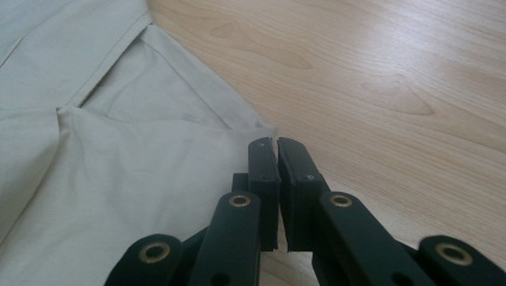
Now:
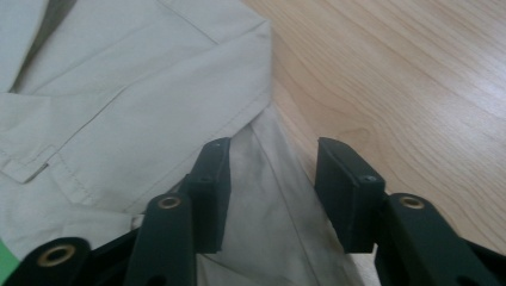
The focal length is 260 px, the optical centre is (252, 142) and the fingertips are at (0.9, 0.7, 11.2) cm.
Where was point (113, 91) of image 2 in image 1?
[15, 41]
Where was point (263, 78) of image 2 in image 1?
[141, 3]
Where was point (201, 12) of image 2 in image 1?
out of view
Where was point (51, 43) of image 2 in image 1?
out of view
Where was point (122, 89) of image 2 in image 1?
[22, 38]
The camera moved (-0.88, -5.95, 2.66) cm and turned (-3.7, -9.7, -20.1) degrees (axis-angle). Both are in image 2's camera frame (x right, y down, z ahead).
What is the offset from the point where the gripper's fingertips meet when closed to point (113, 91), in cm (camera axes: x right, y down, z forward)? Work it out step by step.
Same point in image 1: (15, 41)
Lens distortion: small
Without the rotation = (15, 41) rotated by (3.7, 9.7, 20.1) degrees = (124, -29)
Disparity in y = -29 - 91 = -120 px
Pixels from centre = -29 - 142 = -171 px
Depth = (focal length × move down - pixels from centre × move ahead) / disparity = (260 × (-5.95) - (-171) × 2.66) / (-120) = (-1547 - (-454.86)) / (-120) = -1092.14 / (-120) = 9.1 cm
Right of the camera = (x - centre x) × depth / focal length = (113 - 252) × 9.1 / 260 = -4.9 cm
Down from the camera = (y - centre y) × depth / focal length = (91 - 142) × 9.1 / 260 = -1.8 cm
Offset = (right, down, depth) - fingertips = (-4.9, -1.8, 9.1) - (0.9, 0.7, 11.2) = (-5.8, -2.5, -2.1) cm
Would the fingertips close on that exact spot? no
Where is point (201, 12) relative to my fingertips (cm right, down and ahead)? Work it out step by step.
Same point in image 1: out of view, so can't triangulate
Depth by eye ≈ 12.1 cm
Right of the camera = (x - centre x) × depth / focal length = (201 - 252) × 12.1 / 260 = -2.4 cm
Down from the camera = (y - centre y) × depth / focal length = (12 - 142) × 12.1 / 260 = -6.0 cm
Offset = (right, down, depth) - fingertips = (-2.4, -6.0, 12.1) - (0.9, 0.7, 11.2) = (-3.3, -6.7, 0.9) cm
Would the fingertips close on that exact spot? no
